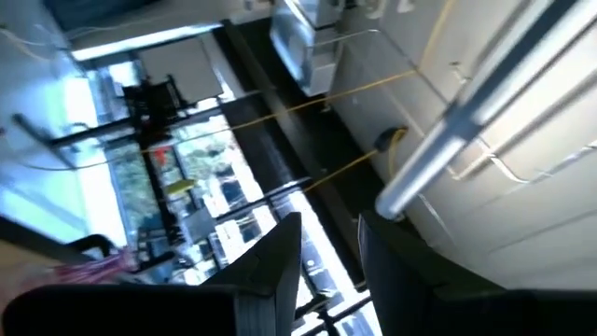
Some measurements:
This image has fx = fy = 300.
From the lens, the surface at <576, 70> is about 159.1 centimetres away.
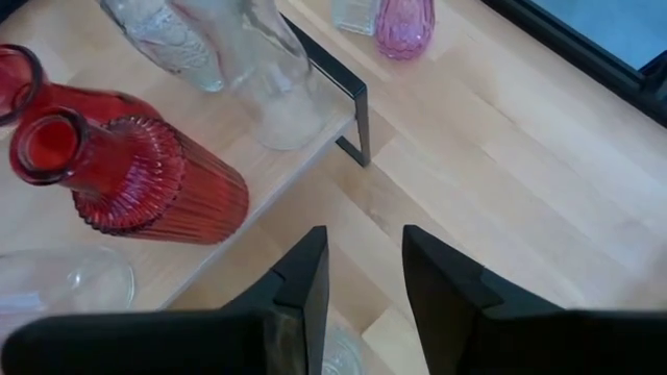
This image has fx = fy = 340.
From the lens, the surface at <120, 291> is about 23.8 centimetres away.
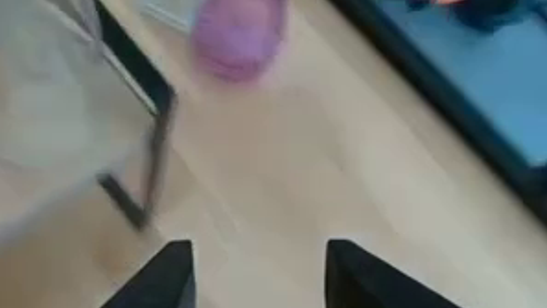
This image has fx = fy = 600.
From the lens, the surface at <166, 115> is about 25.6 centimetres away.
